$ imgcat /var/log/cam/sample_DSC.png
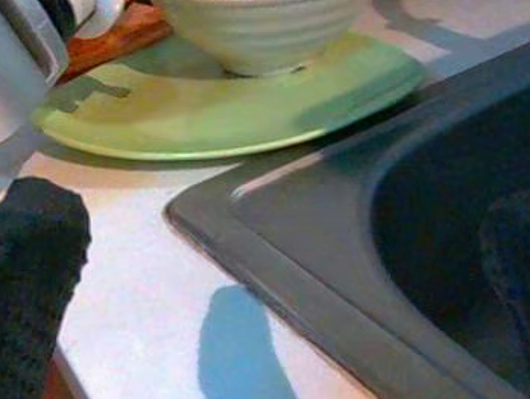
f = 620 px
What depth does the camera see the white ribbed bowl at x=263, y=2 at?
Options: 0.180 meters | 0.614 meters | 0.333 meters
0.333 meters
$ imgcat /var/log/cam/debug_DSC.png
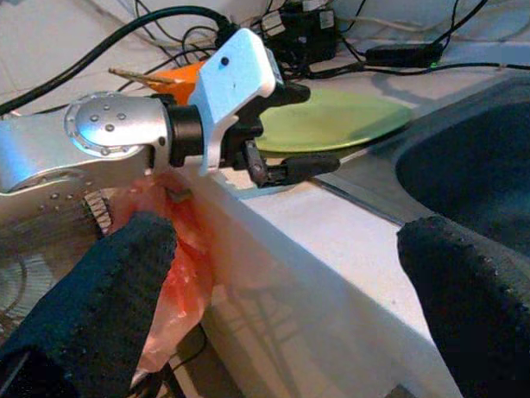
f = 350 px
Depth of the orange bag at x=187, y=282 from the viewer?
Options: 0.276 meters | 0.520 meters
0.520 meters
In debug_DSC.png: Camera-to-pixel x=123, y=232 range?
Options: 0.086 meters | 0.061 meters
0.086 meters
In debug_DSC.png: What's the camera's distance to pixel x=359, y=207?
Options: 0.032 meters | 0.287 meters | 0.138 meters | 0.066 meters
0.287 meters
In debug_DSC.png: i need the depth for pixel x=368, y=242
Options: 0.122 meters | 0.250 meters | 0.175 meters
0.250 meters
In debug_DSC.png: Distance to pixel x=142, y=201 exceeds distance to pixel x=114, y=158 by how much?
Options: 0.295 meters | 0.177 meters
0.295 meters
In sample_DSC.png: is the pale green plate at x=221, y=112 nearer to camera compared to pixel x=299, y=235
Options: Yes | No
No
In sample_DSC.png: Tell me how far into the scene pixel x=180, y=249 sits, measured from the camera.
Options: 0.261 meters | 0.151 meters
0.261 meters
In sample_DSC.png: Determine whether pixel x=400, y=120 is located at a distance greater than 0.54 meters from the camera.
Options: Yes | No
No
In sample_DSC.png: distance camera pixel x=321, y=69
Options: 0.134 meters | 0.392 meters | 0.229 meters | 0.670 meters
0.392 meters
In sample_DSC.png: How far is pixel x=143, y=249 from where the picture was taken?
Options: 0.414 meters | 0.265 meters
0.265 meters
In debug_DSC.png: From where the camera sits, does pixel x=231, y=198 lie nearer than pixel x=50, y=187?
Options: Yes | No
No
